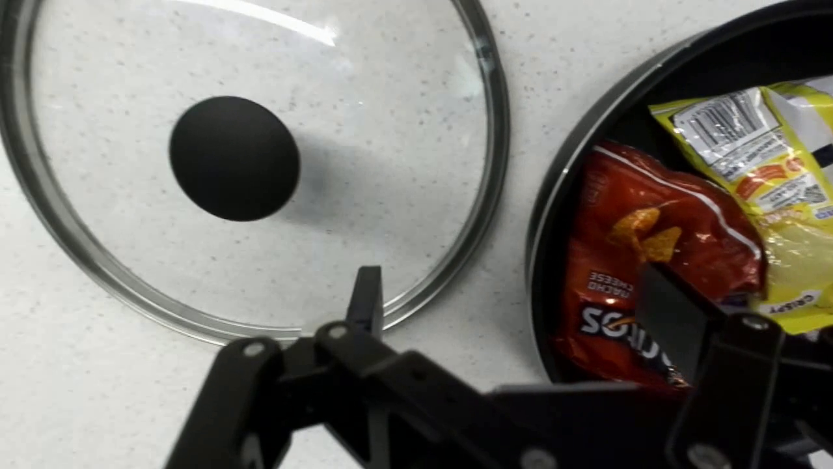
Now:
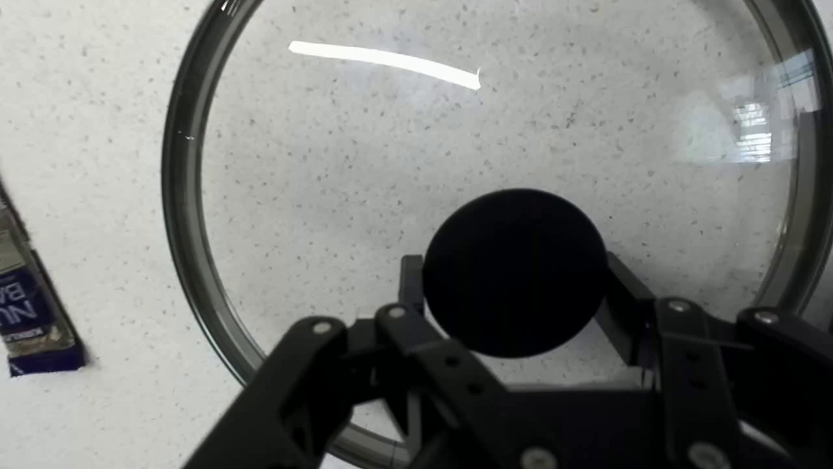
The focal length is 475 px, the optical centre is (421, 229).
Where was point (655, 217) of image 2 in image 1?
[383, 179]
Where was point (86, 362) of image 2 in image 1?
out of view
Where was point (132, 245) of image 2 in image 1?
out of view
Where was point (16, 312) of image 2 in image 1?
out of view
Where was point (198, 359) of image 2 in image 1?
[7, 364]
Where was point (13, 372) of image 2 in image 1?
out of view
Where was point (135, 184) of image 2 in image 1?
out of view
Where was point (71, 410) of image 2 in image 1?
out of view
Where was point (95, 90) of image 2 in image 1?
out of view
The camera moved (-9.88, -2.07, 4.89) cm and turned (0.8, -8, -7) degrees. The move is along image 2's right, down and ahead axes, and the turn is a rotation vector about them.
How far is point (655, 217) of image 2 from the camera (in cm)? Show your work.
In image 1: (383, 179)
Lens distortion: small
With the camera's turn undone = (383, 179) rotated by (-0.8, 8, 7) degrees = (455, 186)
Shift in x = 455 − 655 = -200 px
Pixels from centre = 455 − 421 = 34 px
Depth = (focal length × move right − pixels from centre × move ahead) / shift = (475 × (-9.88) − 34 × 4.89) / (-200) = (-4693 − 166.26) / (-200) = -4859.26 / (-200) = 24.3 cm
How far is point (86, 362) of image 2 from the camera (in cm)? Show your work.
In image 1: out of view, so can't triangulate
Depth by eye ≈ 32.4 cm
